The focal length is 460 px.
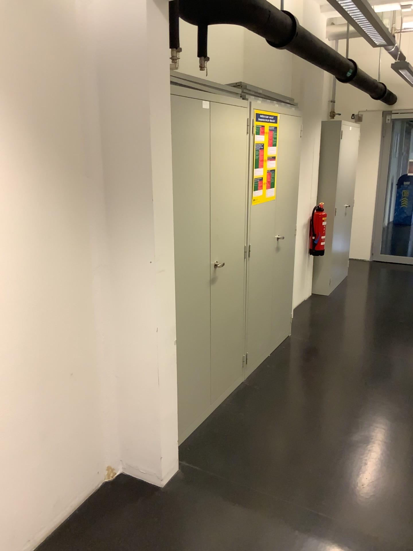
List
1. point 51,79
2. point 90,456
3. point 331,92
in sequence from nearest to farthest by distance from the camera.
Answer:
point 51,79 < point 90,456 < point 331,92

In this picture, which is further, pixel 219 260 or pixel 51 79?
pixel 219 260

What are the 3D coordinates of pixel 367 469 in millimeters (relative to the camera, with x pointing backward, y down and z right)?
(-2361, 1031, 838)

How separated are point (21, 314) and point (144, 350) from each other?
59cm

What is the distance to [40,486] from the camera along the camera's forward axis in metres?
1.94

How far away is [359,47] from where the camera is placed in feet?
12.9

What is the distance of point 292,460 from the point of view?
2424mm

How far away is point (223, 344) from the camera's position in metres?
2.97

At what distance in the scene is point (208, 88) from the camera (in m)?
2.49

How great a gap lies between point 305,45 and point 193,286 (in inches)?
63.5

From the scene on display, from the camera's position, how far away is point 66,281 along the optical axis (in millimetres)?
1934

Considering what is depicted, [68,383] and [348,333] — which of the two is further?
[348,333]

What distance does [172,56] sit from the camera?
6.91 feet

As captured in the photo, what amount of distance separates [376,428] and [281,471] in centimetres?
72

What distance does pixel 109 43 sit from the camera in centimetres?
185

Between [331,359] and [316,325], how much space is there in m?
0.75

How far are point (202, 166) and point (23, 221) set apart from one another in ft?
3.58

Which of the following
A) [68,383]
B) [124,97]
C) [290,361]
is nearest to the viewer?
[124,97]

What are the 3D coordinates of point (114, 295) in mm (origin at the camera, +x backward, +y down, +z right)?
(-2139, 119, -429)

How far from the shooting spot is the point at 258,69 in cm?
376

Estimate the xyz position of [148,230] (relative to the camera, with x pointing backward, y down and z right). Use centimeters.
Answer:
(-193, -17, -24)

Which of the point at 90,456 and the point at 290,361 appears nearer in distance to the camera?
the point at 90,456

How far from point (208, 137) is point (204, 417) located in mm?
1658
